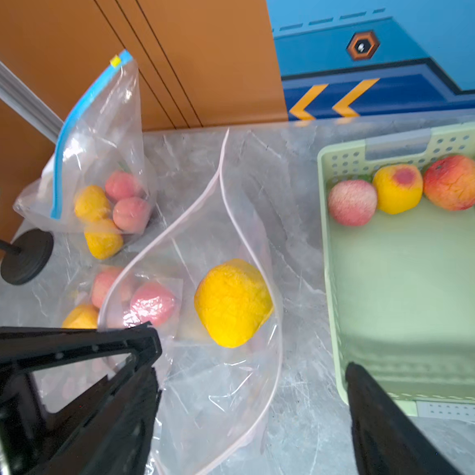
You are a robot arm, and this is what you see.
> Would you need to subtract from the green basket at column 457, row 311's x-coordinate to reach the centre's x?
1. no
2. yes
2. yes
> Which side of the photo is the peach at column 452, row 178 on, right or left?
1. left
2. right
2. right
